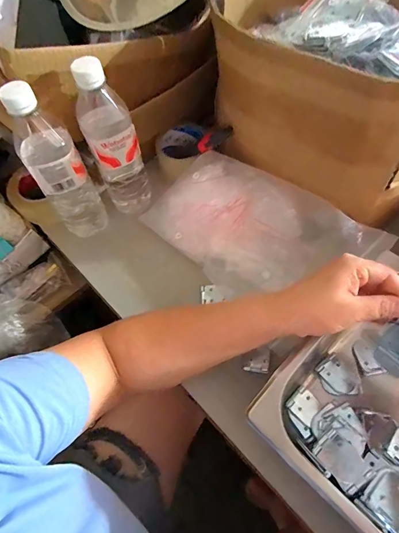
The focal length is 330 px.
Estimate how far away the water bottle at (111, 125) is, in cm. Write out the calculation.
Opposite edges: (79, 57), (141, 213)
Actual size ≈ 23.0 cm
Size in pixels = √((141 - 79)² + (213 - 57)²) = 168 px
Distance = focal length × actual size / size in pixels = 330 × 23.0 / 168 = 45.2 cm
